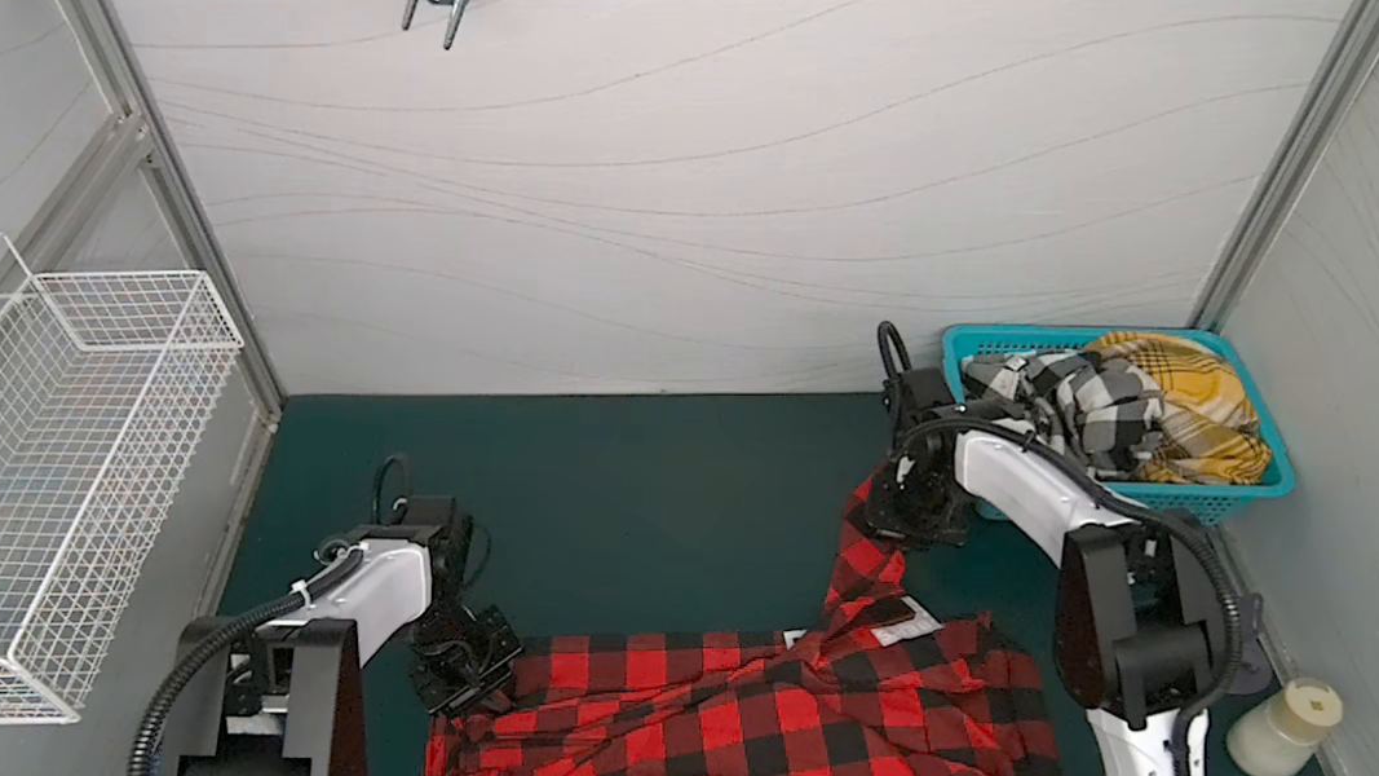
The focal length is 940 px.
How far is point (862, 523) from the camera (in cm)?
98.1
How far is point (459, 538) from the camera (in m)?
0.843
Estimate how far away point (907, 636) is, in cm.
97.6
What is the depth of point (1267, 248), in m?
1.084
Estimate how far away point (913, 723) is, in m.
0.938
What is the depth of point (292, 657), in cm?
54.2
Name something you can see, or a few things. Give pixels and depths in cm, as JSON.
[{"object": "yellow plaid shirt", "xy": [1209, 432], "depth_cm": 106.9}]
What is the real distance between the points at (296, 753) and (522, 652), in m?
0.358
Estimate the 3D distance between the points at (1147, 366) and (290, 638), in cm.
98.4
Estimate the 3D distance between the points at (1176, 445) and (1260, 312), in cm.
20.4
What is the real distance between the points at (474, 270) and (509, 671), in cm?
50.2
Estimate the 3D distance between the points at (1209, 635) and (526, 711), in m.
0.595
